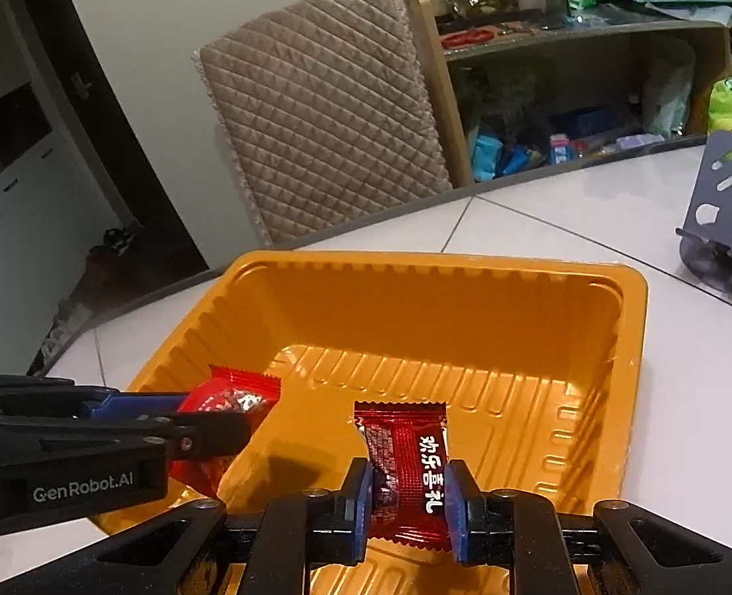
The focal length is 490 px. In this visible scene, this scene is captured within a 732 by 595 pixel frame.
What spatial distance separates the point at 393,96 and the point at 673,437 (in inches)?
34.37

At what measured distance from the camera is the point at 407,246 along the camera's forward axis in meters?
0.427

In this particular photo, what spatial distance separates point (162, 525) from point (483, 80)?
1216 millimetres

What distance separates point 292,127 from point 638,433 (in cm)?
91.2

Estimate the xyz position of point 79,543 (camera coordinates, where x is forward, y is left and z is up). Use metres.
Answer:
(0.284, 0.213, -0.169)

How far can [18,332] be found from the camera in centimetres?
195.4

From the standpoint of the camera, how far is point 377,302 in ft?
1.010

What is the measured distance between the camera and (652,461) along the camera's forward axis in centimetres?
20.9

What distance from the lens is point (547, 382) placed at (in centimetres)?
26.7

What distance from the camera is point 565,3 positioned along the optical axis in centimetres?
76.2

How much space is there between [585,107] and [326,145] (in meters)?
0.635

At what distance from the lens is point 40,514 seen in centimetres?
10.3

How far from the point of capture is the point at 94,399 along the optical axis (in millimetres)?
193

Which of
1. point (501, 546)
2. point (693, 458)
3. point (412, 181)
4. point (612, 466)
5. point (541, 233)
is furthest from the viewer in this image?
point (412, 181)

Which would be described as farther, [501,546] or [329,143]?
[329,143]

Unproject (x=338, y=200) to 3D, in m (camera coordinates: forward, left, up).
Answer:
(1.065, 0.062, 0.210)

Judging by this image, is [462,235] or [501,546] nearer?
[501,546]
